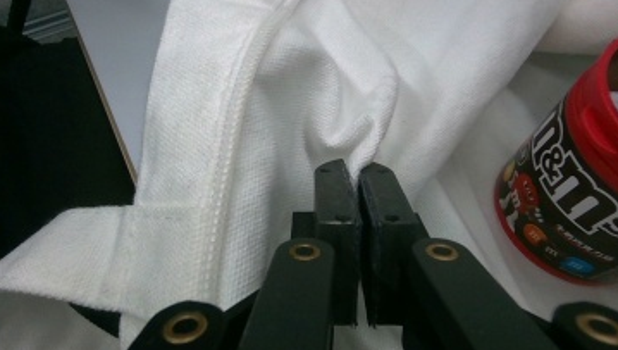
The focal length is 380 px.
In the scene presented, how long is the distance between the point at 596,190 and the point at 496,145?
0.242 ft

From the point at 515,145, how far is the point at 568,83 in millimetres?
56

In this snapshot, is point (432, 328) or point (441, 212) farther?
point (441, 212)

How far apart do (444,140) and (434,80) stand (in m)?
0.030

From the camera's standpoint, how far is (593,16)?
16.4 centimetres

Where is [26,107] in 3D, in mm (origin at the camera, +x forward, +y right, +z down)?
(277, -208, -50)

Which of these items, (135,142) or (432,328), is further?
(135,142)

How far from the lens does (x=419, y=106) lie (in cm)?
14.2

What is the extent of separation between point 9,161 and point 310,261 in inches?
11.08

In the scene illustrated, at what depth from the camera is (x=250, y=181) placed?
10.1cm

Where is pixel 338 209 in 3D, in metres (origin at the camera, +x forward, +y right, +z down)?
(0.083, 0.007, 0.008)

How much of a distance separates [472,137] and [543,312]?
0.083m

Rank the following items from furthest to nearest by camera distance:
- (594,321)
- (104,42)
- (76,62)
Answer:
(76,62) > (104,42) > (594,321)

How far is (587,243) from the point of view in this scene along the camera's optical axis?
123 mm

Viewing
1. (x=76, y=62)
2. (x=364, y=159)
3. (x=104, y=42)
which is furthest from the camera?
(x=76, y=62)

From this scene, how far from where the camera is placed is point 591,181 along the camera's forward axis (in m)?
0.110

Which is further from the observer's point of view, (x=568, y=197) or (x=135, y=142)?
(x=135, y=142)

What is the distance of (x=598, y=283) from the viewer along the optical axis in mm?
141

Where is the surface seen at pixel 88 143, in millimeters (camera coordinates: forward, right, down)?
(262, -153, -22)

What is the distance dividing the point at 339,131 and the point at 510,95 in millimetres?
123

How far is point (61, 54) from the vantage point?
29.6cm

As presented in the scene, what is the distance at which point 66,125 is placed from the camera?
0.269 metres

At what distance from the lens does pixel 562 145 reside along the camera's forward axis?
11.8 centimetres
